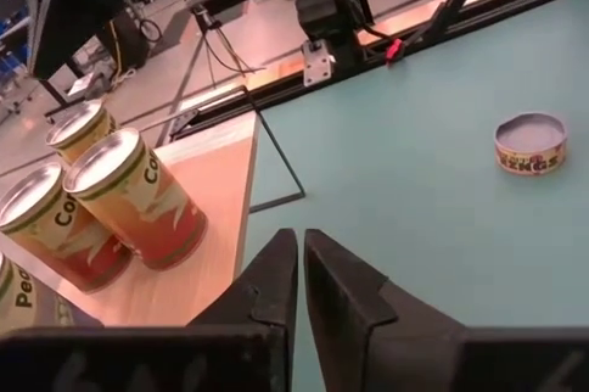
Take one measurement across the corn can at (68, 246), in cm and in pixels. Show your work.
Physical size ≈ 11.5 cm
Opposite edges: (15, 184), (101, 286)
Size in pixels = √((101 - 15)² + (286 - 184)²) = 133 px
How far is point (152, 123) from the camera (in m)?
3.09
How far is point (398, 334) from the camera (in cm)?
5.5
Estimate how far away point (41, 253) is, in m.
0.31
